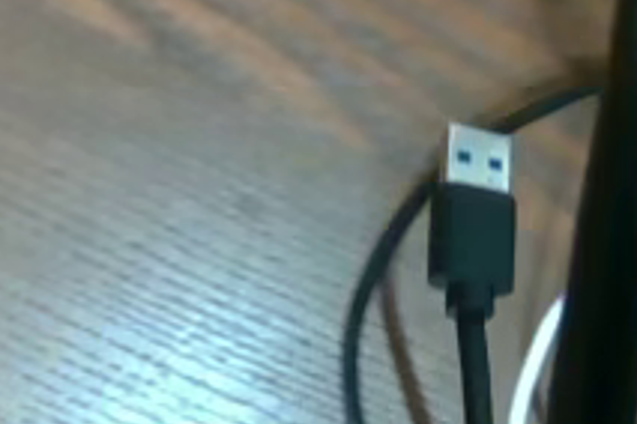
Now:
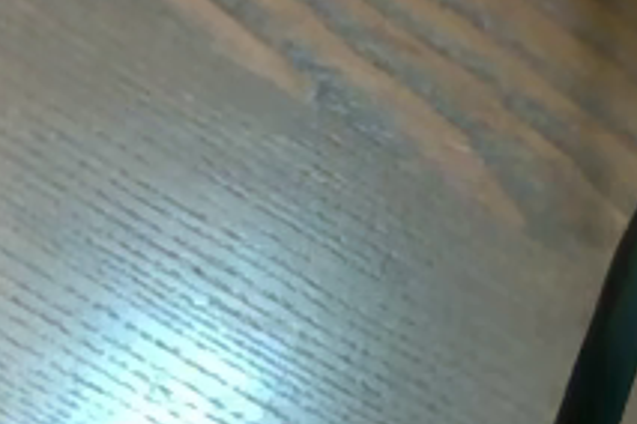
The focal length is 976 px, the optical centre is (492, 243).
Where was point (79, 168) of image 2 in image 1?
out of view
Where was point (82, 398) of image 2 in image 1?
out of view
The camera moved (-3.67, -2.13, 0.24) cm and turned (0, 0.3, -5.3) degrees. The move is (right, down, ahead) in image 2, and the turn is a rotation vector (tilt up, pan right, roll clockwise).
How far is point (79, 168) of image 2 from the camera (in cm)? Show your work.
In image 1: out of view, so can't triangulate
Depth ≈ 23.5 cm
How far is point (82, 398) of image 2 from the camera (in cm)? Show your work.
In image 1: out of view, so can't triangulate
Depth ≈ 24.6 cm
